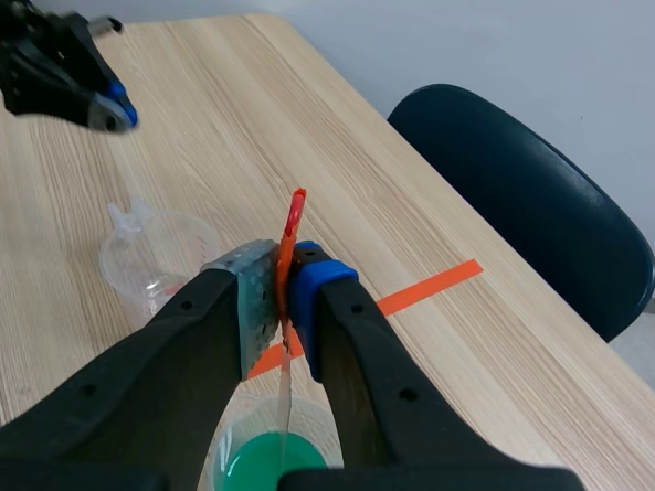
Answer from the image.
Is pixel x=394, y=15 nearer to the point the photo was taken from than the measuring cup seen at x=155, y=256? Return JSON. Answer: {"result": false}
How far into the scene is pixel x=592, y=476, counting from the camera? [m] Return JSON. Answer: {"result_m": 0.373}
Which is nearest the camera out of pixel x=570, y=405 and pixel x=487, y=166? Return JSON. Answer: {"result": "pixel x=570, y=405"}
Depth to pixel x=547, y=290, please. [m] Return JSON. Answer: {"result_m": 0.502}
